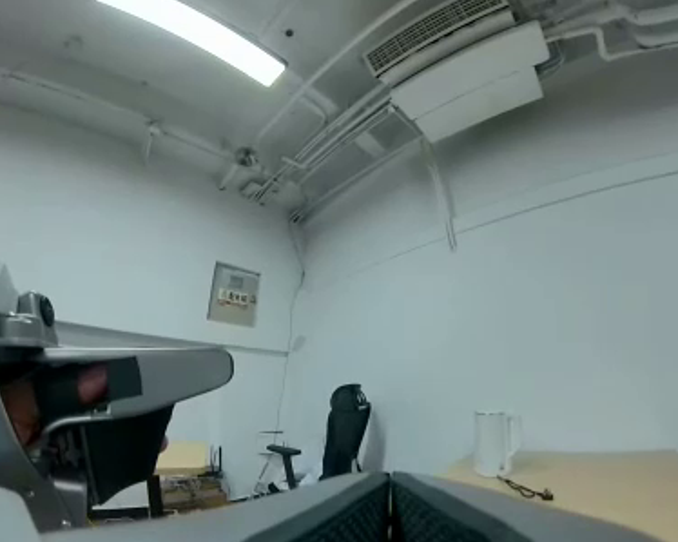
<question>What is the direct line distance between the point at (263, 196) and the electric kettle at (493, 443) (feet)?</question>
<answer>9.1</answer>
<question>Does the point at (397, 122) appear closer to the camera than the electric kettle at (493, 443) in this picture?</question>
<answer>no</answer>
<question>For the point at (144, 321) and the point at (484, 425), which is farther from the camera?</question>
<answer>point at (144, 321)</answer>
